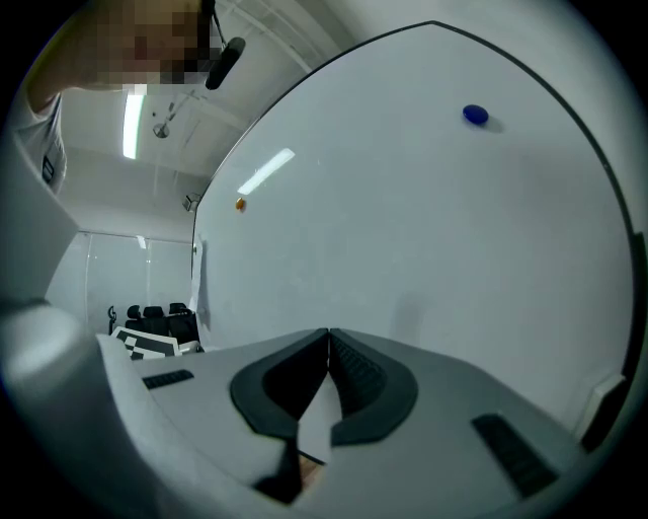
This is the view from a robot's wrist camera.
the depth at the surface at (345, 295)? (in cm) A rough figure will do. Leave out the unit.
16
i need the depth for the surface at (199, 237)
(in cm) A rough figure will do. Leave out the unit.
53
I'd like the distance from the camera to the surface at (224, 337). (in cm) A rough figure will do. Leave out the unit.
35
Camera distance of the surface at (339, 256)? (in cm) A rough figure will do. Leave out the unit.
17
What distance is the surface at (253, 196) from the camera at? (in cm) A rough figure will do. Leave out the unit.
29
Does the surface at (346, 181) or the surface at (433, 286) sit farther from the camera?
surface at (346, 181)
